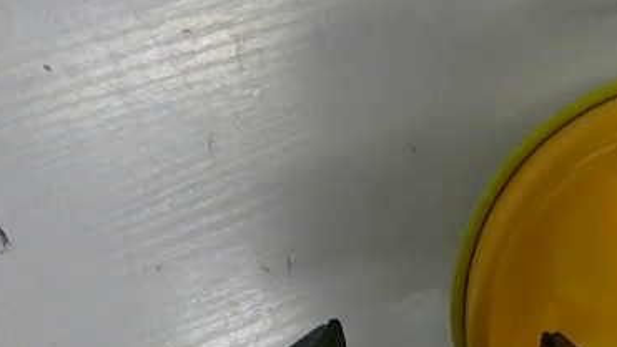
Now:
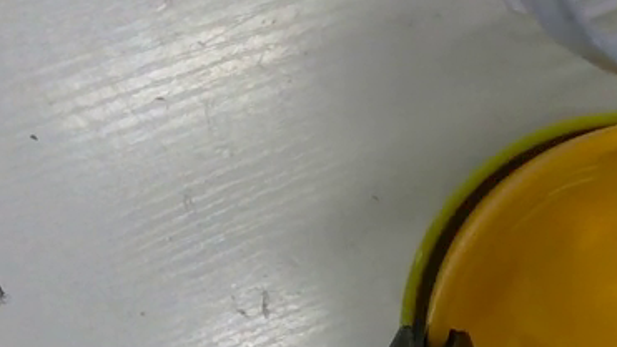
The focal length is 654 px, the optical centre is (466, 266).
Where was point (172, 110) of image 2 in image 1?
[199, 44]
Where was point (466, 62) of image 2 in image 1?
[515, 5]
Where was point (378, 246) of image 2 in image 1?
[413, 201]
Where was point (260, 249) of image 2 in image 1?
[288, 200]
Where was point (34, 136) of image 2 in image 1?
[47, 67]
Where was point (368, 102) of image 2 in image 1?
[410, 44]
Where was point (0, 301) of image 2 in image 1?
[4, 248]
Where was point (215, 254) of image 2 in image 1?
[240, 204]
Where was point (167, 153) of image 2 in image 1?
[192, 91]
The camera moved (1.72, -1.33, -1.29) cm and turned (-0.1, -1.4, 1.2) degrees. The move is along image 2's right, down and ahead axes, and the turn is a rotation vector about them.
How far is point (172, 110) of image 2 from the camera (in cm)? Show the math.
Same point in image 1: (199, 44)
Lens distortion: small
Without the rotation = (199, 44) rotated by (0.1, 1.4, -1.2) degrees = (213, 50)
Shift in y = 50 - 110 = -60 px
Pixels from centre = 50 - 266 = -216 px
Depth = (focal length × move down - pixels from centre × move ahead) / shift = (654 × (-1.33) - (-216) × (-1.29)) / (-60) = (-869.82 - 278.64) / (-60) = -1148.46 / (-60) = 19.1 cm
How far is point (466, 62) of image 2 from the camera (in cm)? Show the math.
Same point in image 1: (515, 5)
Lens distortion: small
Without the rotation = (515, 5) rotated by (0.1, 1.4, -1.2) degrees = (526, 2)
Shift in x = 526 - 466 = 60 px
Pixels from centre = 526 - 466 = 60 px
Depth = (focal length × move right - pixels from centre × move ahead) / shift = (654 × 1.72 - 60 × (-1.29)) / 60 = (1124.88 - (-77.4)) / 60 = 1202.28 / 60 = 20.0 cm
